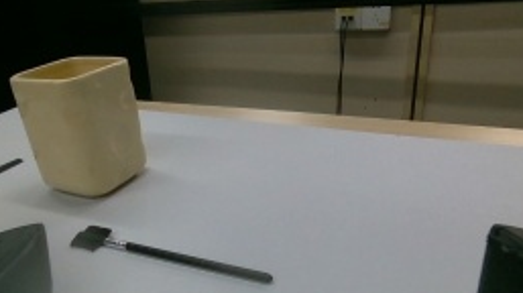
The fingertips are 0.117 meters off the table.
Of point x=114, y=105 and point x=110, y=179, point x=110, y=179 is lower.
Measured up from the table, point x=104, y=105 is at 0.081 meters.
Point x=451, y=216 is 0.000 meters above the table.
